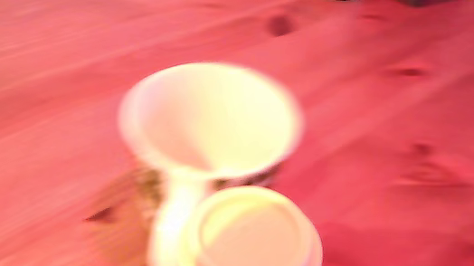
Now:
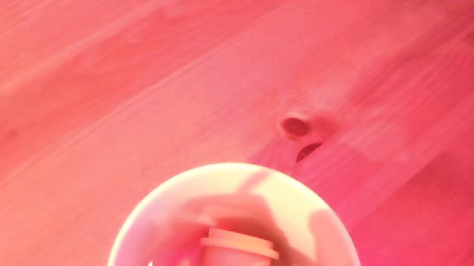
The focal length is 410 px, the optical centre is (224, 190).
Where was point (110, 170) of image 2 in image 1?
[116, 127]
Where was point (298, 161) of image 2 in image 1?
hidden
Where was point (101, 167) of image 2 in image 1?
[109, 125]
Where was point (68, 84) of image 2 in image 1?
[89, 77]
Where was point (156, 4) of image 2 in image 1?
[158, 40]
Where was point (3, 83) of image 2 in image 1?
[39, 73]
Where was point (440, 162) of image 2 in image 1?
[365, 139]
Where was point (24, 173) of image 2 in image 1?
[48, 124]
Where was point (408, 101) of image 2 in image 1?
[340, 104]
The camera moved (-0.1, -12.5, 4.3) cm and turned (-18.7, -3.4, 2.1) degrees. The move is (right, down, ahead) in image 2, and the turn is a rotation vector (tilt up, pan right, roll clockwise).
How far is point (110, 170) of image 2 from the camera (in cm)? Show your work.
Match in image 1: (116, 127)
Lens distortion: small
Corrected for the turn = (116, 127) rotated by (18.7, 3.4, -2.1) degrees = (126, -16)
Disparity in y = -16 - 170 = -186 px
Pixels from centre = -16 - 190 = -206 px
Depth = (focal length × move down - pixels from centre × move ahead) / disparity = (410 × (-12.5) - (-206) × 4.3) / (-186) = (-5125 - (-885.8)) / (-186) = -4239.2 / (-186) = 22.8 cm
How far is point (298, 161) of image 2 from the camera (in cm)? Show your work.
Match in image 1: hidden, so can't triangulate
Estimated depth ≈ 23.3 cm
